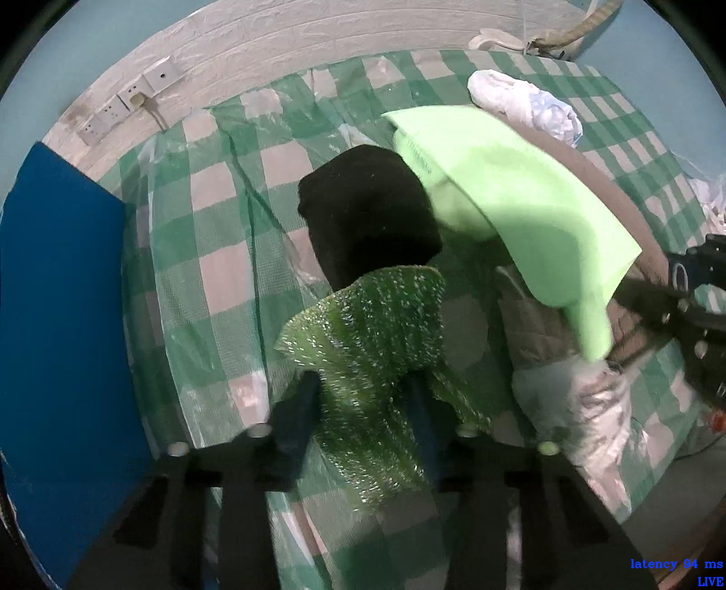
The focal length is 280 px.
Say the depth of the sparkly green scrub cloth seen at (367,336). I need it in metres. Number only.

0.101

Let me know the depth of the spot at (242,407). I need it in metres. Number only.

0.118

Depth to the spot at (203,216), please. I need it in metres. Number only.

0.142

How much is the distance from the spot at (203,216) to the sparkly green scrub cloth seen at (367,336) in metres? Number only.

0.124

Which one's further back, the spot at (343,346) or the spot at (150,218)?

spot at (150,218)

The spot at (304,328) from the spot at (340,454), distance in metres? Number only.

0.060

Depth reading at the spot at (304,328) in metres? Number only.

0.104

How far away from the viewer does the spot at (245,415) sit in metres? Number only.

0.117

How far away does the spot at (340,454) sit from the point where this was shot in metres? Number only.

0.113

